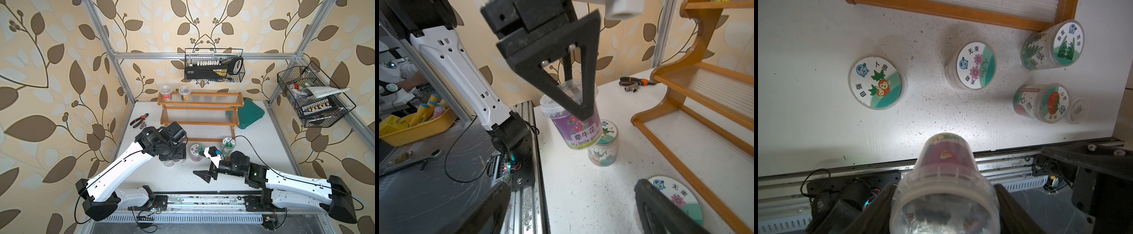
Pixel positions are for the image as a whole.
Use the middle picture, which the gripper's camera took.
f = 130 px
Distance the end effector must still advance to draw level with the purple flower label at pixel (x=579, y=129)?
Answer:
The purple flower label at pixel (x=579, y=129) is 2.3 in ahead.
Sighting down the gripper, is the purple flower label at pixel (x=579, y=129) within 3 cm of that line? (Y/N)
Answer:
Y
